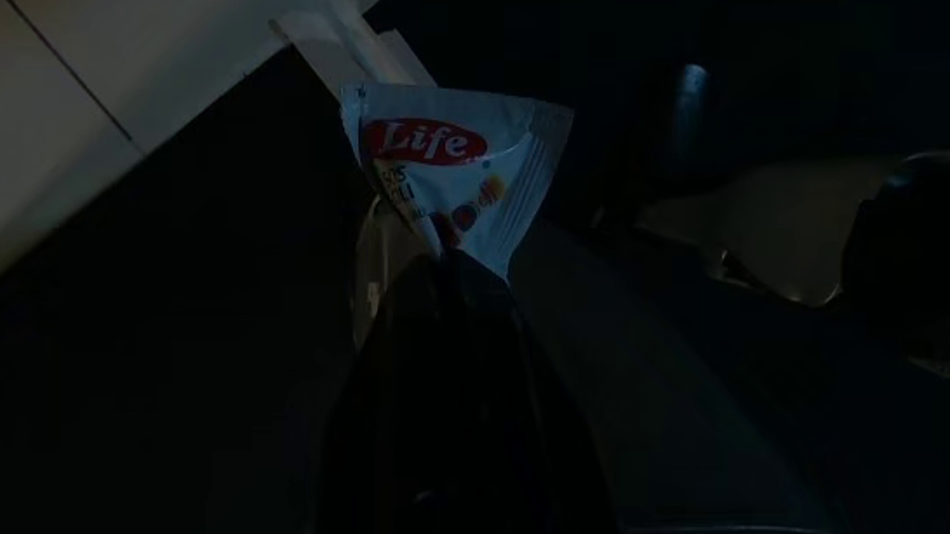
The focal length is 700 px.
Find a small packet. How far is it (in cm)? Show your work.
Pixel: (449, 174)
Endpoints: (344, 123), (545, 197)
Size in the image = √((545 − 344)² + (197 − 123)²) = 214 px
Real size ≈ 3.9 cm
Distance from the camera = focal length × real size / size in the image = 700 × 3.9 / 214 = 12.8 cm
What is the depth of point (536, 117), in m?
0.135
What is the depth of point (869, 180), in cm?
33.0
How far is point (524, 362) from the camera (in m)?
0.080
